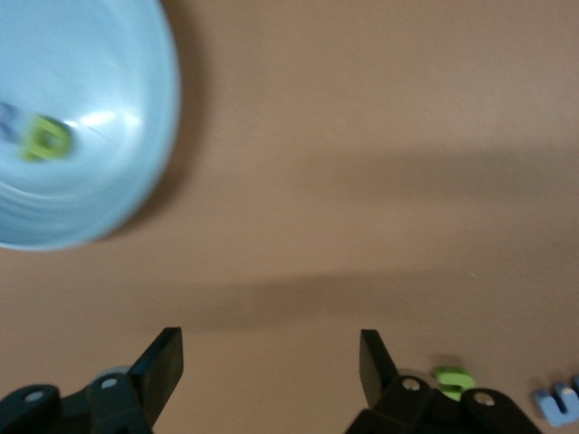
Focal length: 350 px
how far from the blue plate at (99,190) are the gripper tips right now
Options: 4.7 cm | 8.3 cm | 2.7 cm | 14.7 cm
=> 14.7 cm
